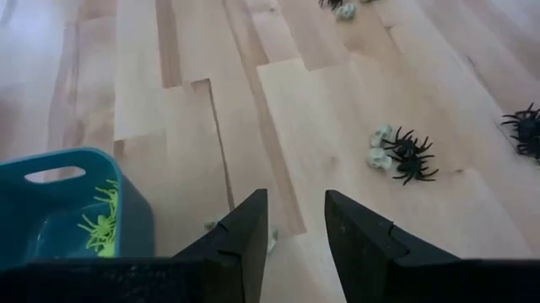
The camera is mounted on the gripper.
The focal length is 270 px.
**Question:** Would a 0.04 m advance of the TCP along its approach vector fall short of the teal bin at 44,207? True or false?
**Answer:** True.

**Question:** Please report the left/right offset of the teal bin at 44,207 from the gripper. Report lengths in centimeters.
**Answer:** 16.4 cm left.

